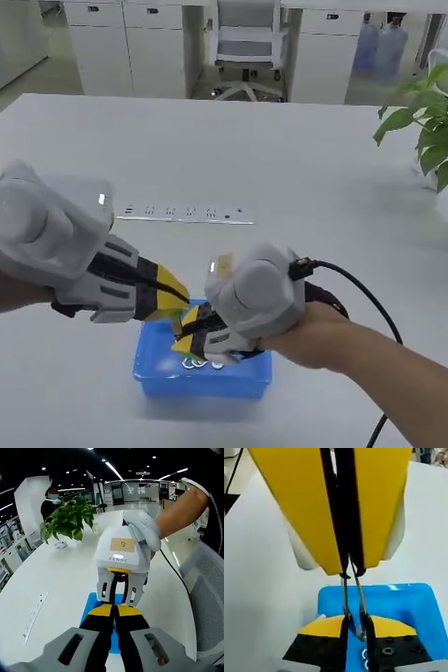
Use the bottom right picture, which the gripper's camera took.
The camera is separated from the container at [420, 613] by 19.5 cm.
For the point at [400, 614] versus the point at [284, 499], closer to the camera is the point at [284, 499].
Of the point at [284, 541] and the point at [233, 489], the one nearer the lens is the point at [284, 541].
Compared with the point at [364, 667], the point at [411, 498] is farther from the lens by 23.4 cm.
